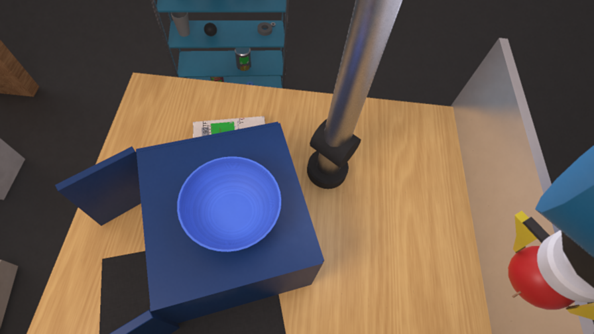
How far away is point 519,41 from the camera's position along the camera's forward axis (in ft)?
7.570

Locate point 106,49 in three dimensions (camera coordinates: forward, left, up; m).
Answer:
(2.029, 1.089, 0.673)

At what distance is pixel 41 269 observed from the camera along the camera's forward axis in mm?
1436

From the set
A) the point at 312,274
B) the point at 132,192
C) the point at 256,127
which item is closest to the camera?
the point at 312,274

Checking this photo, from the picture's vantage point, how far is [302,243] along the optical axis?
59.5 cm

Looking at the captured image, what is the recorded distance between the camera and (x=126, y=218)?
785 mm

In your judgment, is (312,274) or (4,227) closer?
(312,274)

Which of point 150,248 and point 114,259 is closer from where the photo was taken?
point 150,248

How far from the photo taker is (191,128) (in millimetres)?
910

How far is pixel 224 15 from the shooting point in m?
2.233

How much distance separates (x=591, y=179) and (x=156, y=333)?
2.108 feet

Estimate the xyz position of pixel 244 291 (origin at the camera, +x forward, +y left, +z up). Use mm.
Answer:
(599, 88, -210)

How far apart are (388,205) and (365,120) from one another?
0.808 feet

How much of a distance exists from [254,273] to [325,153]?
0.294 metres

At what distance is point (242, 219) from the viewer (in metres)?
0.603

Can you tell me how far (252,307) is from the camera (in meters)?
0.713

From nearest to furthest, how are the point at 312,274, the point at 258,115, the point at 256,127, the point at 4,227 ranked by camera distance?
the point at 312,274 → the point at 256,127 → the point at 258,115 → the point at 4,227

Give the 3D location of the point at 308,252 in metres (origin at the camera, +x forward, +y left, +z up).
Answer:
(0.588, -0.019, -0.142)

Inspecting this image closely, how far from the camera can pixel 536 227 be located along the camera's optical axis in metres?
0.353

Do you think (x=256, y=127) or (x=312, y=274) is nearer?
(x=312, y=274)

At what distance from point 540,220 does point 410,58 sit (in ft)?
5.704

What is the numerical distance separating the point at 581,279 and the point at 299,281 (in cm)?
45.8

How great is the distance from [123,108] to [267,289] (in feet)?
2.014
